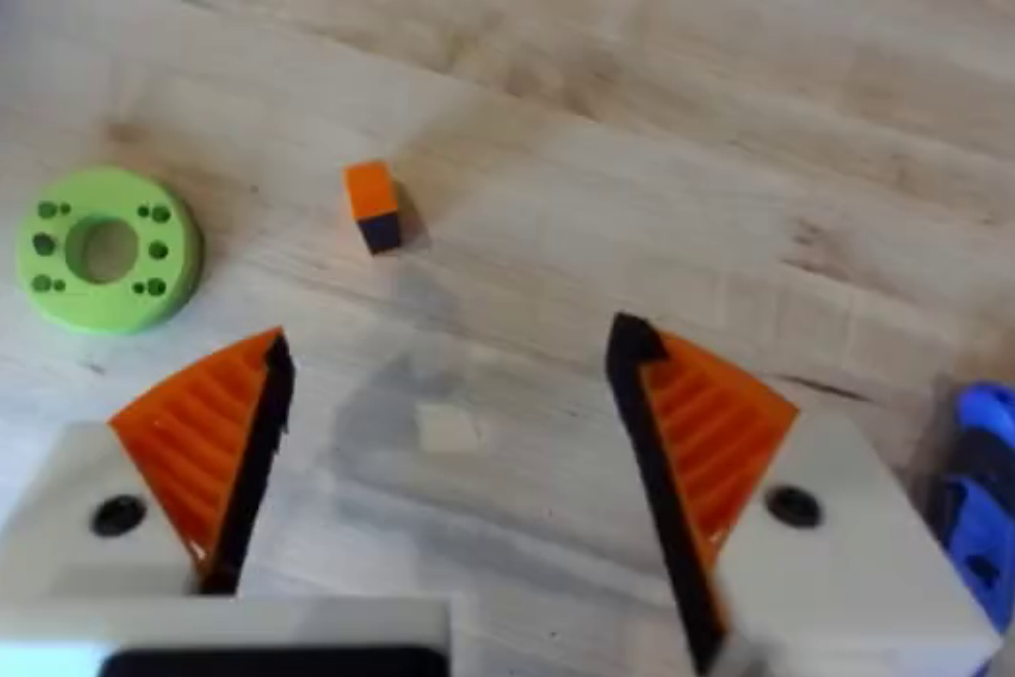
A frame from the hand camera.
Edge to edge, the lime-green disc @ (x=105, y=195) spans 92mm.
